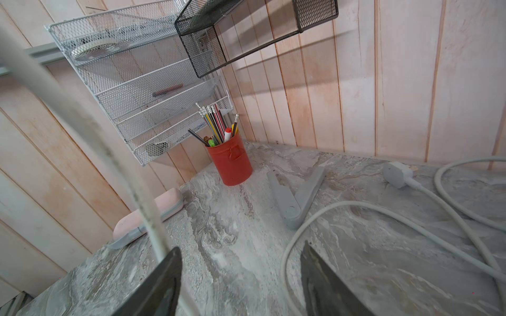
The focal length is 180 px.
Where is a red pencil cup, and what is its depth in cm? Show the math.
Position in the image: (229, 156)
Opposite edges: (223, 143), (241, 182)
Size in the image = √((241 − 223)² + (182 − 143)²) = 43 px
Physical size ≈ 11.1 cm
Depth = focal length × physical size ÷ size in the image = 180 × 11.1 ÷ 43 = 46.5 cm
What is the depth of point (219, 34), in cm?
54.9
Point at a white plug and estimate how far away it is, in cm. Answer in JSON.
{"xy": [398, 172], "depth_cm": 27.5}
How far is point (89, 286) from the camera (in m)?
0.370
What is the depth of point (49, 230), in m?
0.459
